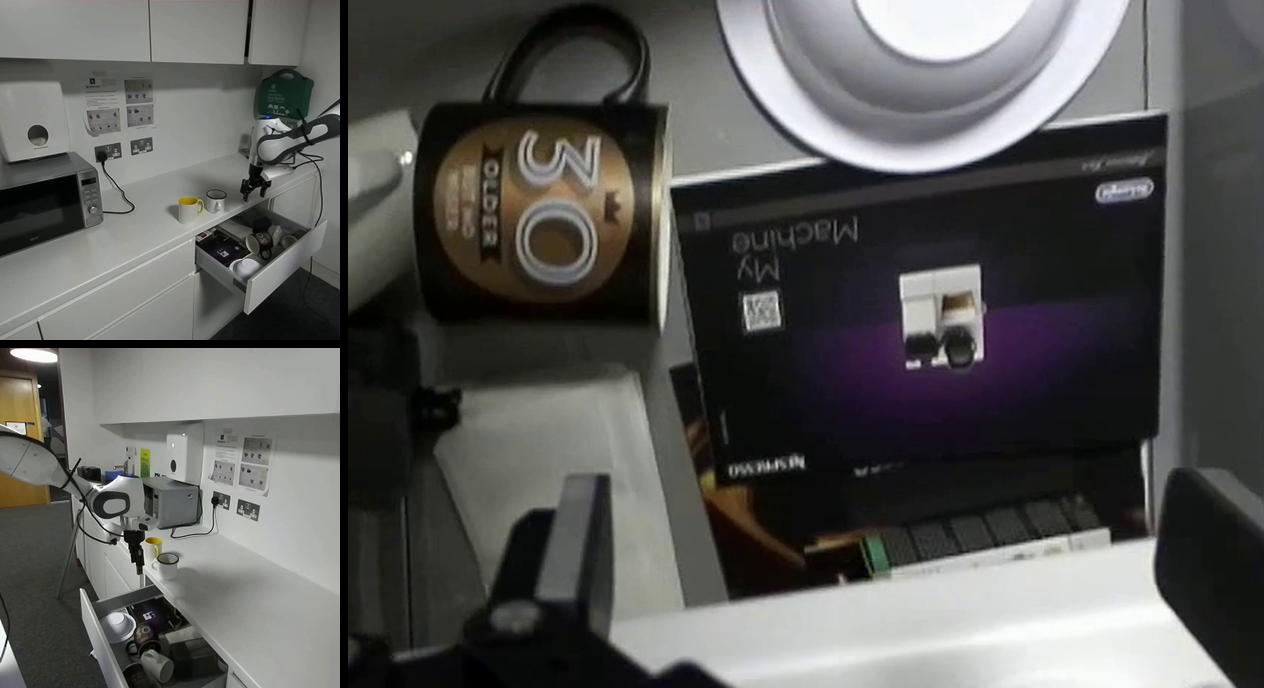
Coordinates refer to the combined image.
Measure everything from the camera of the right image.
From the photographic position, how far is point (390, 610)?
1.418 ft

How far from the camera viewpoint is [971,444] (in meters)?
0.490

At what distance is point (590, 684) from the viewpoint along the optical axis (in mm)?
97

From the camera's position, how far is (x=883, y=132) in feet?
1.413

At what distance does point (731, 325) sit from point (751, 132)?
87 millimetres

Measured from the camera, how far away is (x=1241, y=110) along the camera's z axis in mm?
406

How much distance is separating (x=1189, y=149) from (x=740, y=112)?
0.613 ft

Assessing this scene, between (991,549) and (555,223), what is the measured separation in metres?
0.259

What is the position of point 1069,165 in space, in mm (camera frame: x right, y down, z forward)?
(110, -75, 446)

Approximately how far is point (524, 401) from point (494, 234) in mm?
109

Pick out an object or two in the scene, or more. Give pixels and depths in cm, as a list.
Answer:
- NESPRESSO booklet (925,311): 46.5 cm

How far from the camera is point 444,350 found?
0.454 metres

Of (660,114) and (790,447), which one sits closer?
(660,114)

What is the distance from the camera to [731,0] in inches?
16.12

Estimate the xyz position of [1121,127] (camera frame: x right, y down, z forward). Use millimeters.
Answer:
(130, -89, 442)

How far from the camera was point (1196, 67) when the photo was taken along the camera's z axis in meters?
0.427

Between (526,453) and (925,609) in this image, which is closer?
(925,609)

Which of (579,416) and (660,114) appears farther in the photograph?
(579,416)
